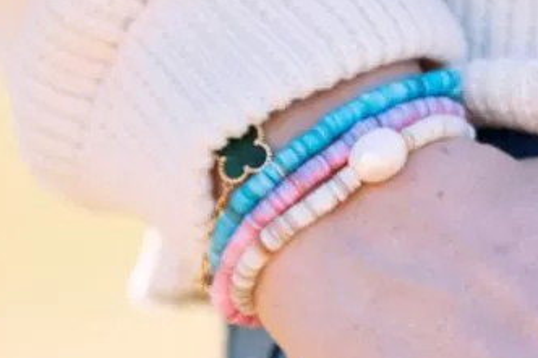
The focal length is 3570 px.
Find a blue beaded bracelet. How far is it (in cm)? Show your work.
Position in the image: (321, 138)
Edge pixels: (208, 242), (452, 68)
Size in the image = √((452 − 208)² + (242 − 68)²) = 300 px
Actual size ≈ 6.9 cm
Distance = focal length × actual size ÷ size in the image = 3570 × 6.9 ÷ 300 = 82.1 cm
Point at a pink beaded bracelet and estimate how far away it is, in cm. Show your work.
Position in the image: (328, 198)
Edge pixels: (213, 297), (451, 104)
Size in the image = √((451 − 213)² + (297 − 104)²) = 306 px
Actual size ≈ 7.0 cm
Distance = focal length × actual size ÷ size in the image = 3570 × 7.0 ÷ 306 = 81.7 cm
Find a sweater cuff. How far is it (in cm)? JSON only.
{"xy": [245, 63], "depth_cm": 81.7}
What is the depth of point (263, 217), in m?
0.813
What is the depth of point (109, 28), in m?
0.834
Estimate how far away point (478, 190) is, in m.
0.802
